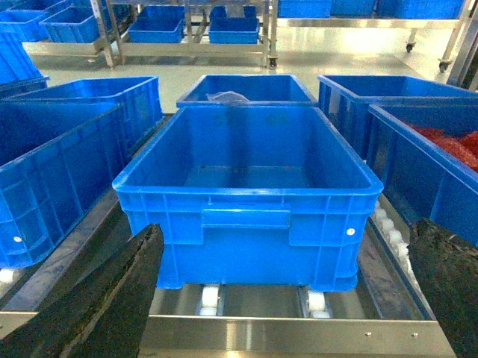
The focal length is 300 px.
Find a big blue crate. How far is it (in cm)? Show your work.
Location: (261, 198)
Edges: (118, 195), (375, 199)
Size in pixels = √((375 − 118)² + (199 − 195)²) = 257 px
Actual size ≈ 29.9 cm
Distance from the camera = focal length × actual size ÷ size in pixels = 300 × 29.9 ÷ 257 = 34.9 cm
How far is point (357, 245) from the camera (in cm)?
38.3
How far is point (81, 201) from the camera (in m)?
0.586
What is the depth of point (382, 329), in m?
0.364
